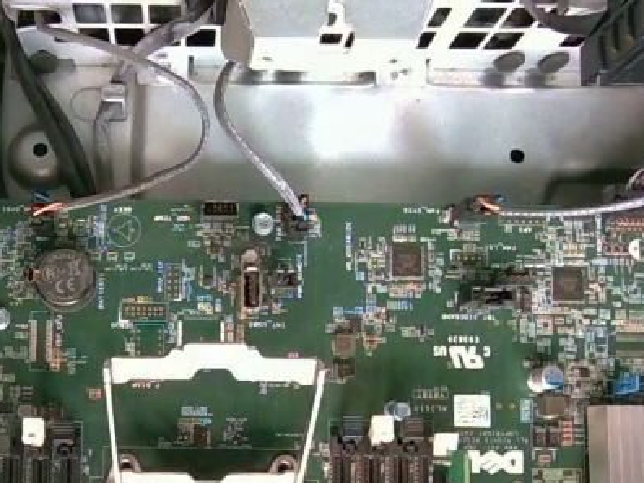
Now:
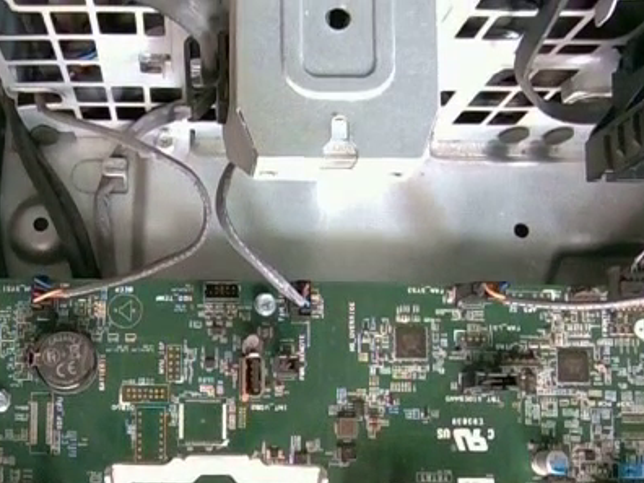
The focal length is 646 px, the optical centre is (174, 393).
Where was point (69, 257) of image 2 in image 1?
[68, 181]
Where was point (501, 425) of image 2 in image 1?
[497, 343]
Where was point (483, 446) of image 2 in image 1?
[479, 363]
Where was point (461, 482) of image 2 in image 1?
[457, 399]
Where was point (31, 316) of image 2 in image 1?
[31, 236]
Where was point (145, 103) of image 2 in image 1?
[144, 24]
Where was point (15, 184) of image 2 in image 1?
[14, 112]
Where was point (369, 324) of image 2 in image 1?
[366, 243]
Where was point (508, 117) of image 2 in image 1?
[503, 41]
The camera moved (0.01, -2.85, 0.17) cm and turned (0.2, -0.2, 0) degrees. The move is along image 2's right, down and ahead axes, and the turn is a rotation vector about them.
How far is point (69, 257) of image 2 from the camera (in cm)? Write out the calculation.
Same point in image 1: (68, 181)
Lens distortion: small
Without the rotation = (68, 181) rotated by (-0.2, 0.2, 0) degrees = (70, 184)
Disparity in y = 184 - 257 = -73 px
Pixels from centre = 184 - 393 = -209 px
Depth = (focal length * move down - pixels from centre * move ahead) / disparity = (646 * (-2.85) - (-209) * 0.17) / (-73) = (-1841.1 - (-35.53)) / (-73) = -1805.57 / (-73) = 24.7 cm
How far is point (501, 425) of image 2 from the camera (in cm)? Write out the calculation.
Same point in image 1: (497, 343)
Lens distortion: small
Without the rotation = (497, 343) rotated by (-0.2, 0.2, 0) degrees = (500, 345)
Disparity in y = 345 - 425 = -80 px
Pixels from centre = 345 - 393 = -48 px
Depth = (focal length * move down - pixels from centre * move ahead) / disparity = (646 * (-2.85) - (-48) * 0.17) / (-80) = (-1841.1 - (-8.16)) / (-80) = -1832.94 / (-80) = 22.9 cm
